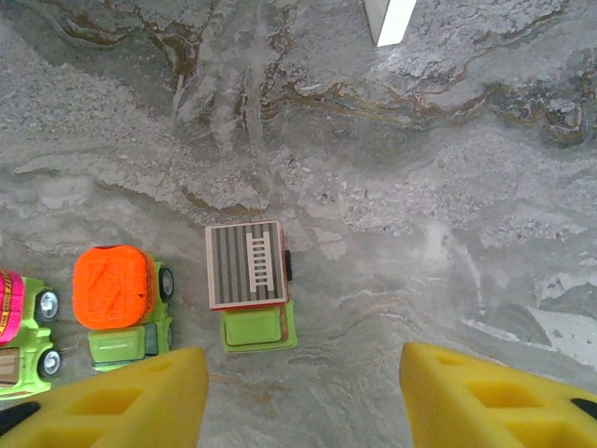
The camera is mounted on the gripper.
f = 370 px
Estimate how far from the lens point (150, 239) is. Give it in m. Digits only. 0.164
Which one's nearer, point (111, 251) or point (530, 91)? point (111, 251)
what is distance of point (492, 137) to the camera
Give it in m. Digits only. 0.169
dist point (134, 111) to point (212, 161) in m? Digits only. 0.047
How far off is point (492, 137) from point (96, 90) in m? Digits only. 0.192
